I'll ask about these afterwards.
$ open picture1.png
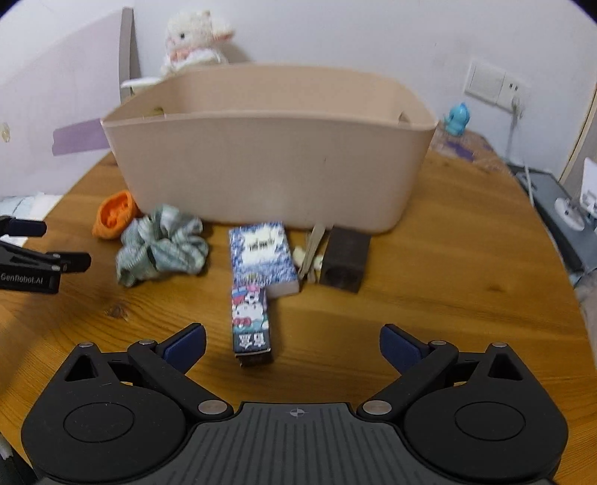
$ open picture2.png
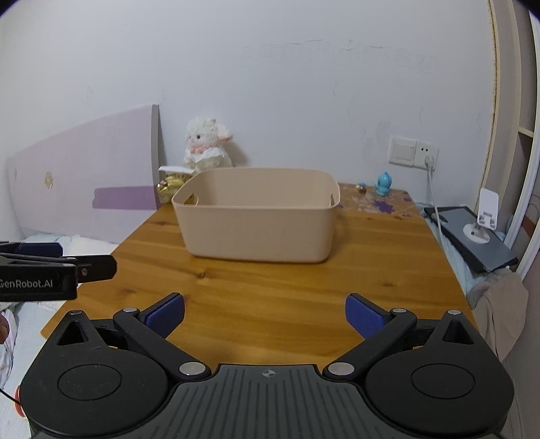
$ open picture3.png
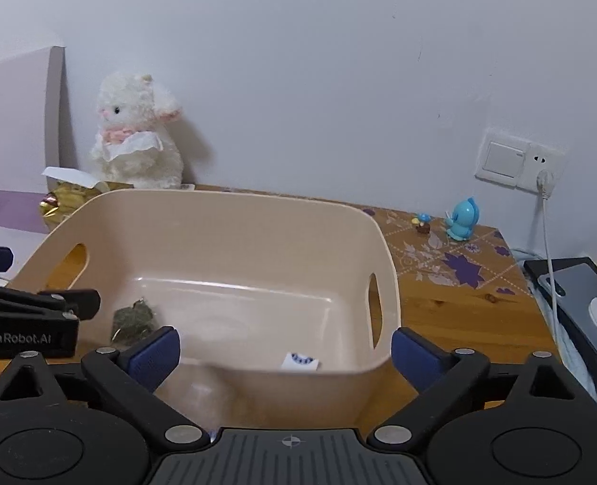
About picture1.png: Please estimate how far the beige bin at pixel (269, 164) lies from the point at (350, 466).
191 mm
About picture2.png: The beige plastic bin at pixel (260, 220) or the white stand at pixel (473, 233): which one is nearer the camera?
the beige plastic bin
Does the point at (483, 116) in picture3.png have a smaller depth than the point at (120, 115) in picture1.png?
no
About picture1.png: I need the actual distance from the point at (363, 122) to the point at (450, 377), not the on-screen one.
153 mm
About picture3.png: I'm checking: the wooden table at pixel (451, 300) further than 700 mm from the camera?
no
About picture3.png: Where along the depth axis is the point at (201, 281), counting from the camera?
406 mm
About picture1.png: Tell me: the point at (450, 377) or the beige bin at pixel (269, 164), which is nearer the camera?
the point at (450, 377)
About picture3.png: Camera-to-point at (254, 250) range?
382 mm
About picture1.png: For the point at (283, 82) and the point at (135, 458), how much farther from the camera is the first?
273 mm
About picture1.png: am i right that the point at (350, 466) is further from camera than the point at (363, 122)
no
